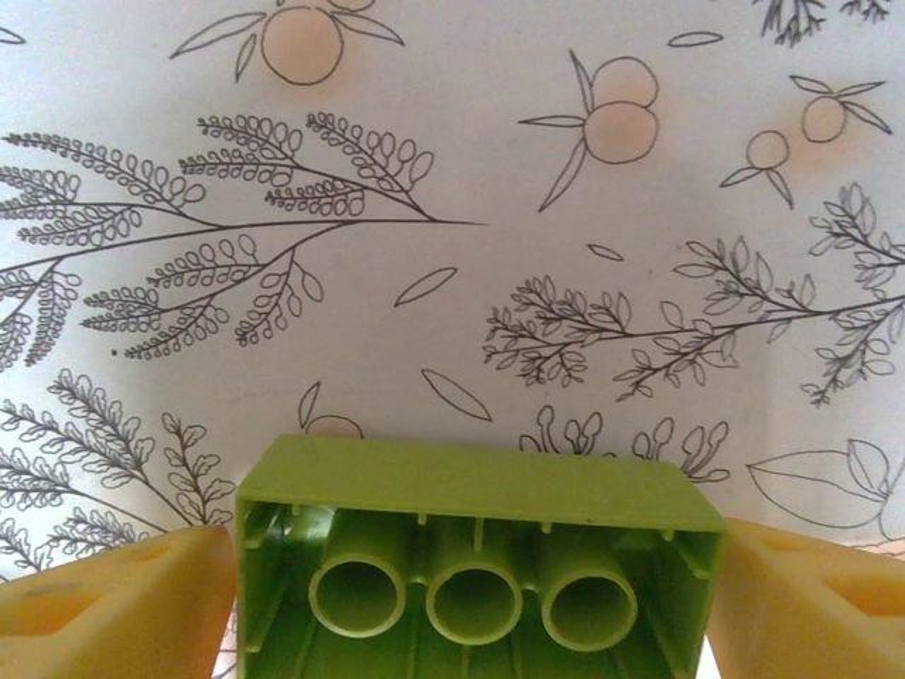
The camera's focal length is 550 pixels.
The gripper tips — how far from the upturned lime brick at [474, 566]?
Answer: 2.1 cm
